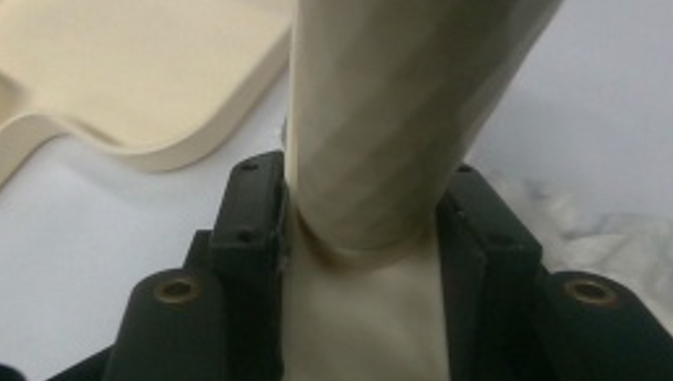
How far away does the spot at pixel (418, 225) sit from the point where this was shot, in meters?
Close to 0.086 meters.
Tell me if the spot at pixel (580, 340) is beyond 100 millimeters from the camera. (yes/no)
No.
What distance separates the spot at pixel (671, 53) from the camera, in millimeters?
Looks like 201 millimeters.
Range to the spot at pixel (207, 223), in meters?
It's 0.196 meters away.
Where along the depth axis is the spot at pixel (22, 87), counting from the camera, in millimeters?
241 millimeters or so.
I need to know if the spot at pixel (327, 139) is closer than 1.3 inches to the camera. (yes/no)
No.
